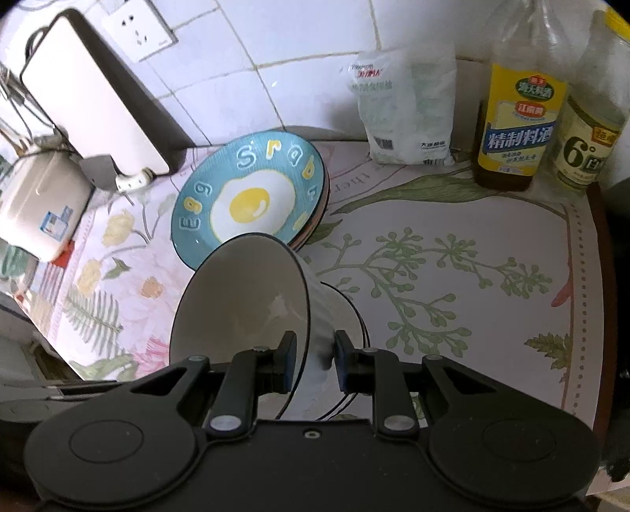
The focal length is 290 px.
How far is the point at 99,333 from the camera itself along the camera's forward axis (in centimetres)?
37.8

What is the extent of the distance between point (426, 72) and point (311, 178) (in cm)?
16.2

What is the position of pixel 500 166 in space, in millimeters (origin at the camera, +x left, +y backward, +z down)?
(-194, -242, -107)

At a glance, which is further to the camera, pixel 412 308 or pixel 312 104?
pixel 312 104

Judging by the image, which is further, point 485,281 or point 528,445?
point 485,281

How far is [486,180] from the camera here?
0.271 metres

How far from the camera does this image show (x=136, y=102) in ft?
1.104

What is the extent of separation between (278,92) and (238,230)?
18.0 centimetres

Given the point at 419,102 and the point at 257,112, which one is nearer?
the point at 419,102

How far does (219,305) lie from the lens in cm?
17.0

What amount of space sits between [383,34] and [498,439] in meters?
0.308

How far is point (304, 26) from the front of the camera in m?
0.218

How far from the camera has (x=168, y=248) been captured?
15.18 inches

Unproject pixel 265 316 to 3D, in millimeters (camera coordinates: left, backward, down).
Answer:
(27, -166, 26)

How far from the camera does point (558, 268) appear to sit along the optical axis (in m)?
0.226

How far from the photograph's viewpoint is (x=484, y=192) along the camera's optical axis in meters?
0.279

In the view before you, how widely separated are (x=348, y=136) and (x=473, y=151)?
0.535 feet

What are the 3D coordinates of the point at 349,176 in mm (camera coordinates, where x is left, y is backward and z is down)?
(-44, -335, -112)

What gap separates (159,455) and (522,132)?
312mm

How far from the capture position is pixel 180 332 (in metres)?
0.165

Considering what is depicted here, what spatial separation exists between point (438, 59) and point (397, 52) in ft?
0.126

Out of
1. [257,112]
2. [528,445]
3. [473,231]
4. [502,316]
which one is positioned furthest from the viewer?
[257,112]

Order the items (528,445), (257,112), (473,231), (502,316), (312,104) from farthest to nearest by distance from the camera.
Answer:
(257,112)
(312,104)
(473,231)
(502,316)
(528,445)
